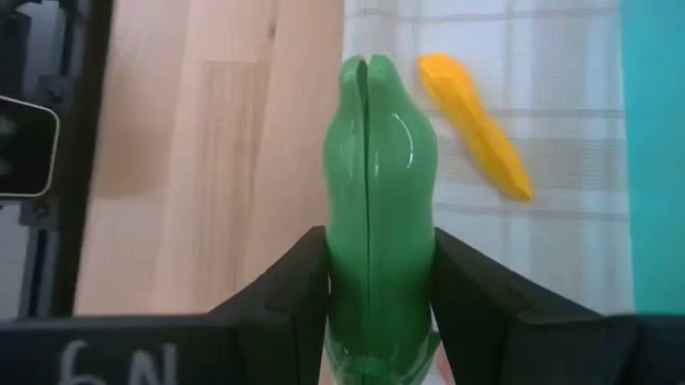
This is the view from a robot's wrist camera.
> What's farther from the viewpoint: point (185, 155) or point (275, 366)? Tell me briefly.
Probably point (185, 155).
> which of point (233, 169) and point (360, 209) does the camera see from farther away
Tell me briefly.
I think point (233, 169).
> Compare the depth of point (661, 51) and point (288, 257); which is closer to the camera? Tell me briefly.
The nearer one is point (288, 257).
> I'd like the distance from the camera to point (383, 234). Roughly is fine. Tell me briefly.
The depth is 0.08 m.
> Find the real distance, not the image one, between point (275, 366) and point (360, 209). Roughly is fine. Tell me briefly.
Estimated: 0.04 m.
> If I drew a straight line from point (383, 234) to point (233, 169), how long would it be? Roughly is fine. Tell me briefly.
Roughly 0.10 m in a straight line.
